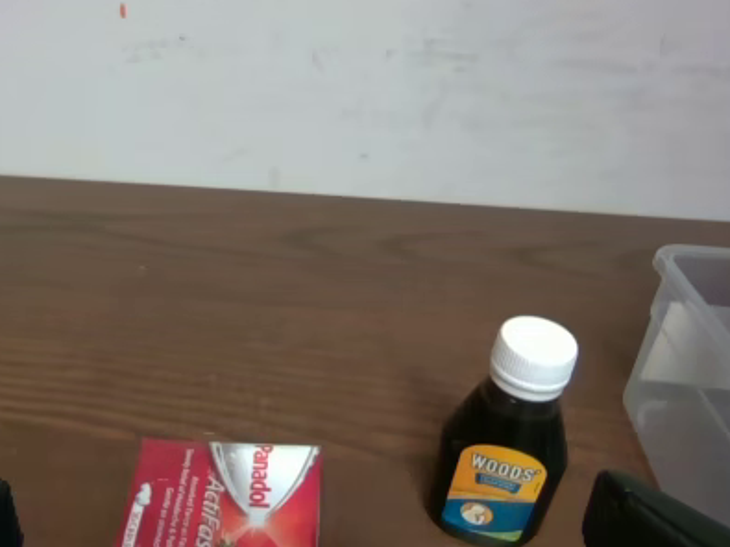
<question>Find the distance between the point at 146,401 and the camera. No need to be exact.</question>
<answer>~340 millimeters.</answer>
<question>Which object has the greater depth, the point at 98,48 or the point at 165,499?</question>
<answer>The point at 98,48.</answer>
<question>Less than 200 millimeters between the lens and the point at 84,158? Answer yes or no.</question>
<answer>No.</answer>
